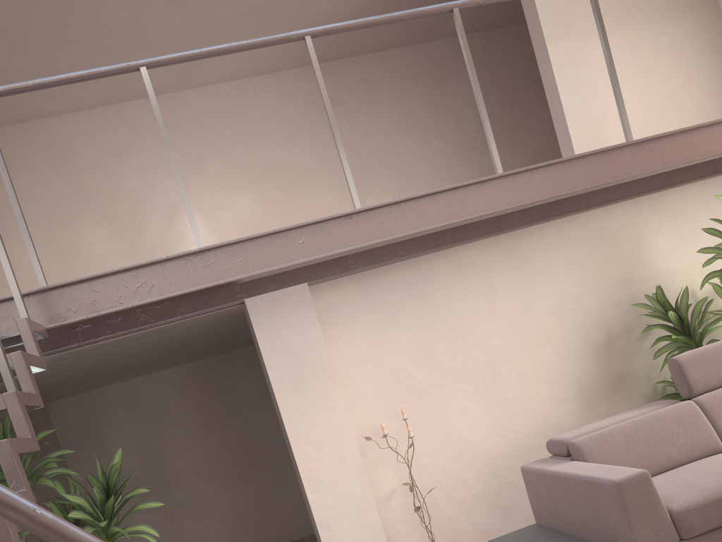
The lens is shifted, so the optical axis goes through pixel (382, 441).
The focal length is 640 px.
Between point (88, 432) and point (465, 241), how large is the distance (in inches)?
159

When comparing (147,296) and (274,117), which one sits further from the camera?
(274,117)

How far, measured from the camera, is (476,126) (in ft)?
20.5

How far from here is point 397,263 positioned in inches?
168

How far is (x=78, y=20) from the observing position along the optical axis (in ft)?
14.3

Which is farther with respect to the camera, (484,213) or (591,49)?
(591,49)

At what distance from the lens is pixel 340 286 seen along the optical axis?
4182 mm

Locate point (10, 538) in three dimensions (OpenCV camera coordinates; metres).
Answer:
(-1.13, 0.30, 1.95)

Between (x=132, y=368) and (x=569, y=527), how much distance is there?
390 cm

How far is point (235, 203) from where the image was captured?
5.78m

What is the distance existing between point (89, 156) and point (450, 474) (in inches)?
164

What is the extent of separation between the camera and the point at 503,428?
4.46 meters

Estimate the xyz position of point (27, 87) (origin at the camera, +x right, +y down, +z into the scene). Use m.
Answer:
(-1.73, -1.72, 3.11)

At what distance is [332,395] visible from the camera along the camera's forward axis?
13.2 ft

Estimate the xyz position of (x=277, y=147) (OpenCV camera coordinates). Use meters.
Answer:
(-0.96, -2.69, 5.84)

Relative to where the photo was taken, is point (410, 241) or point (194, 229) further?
point (410, 241)

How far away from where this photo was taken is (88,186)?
5.51m

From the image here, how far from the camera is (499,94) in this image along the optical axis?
20.6 ft

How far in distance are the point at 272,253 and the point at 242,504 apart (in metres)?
3.57

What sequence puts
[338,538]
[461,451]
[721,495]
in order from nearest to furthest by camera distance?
[721,495] < [338,538] < [461,451]

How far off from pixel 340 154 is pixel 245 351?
3239mm

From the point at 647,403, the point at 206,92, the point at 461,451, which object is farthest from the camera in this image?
the point at 206,92

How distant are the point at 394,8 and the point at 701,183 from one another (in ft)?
9.57
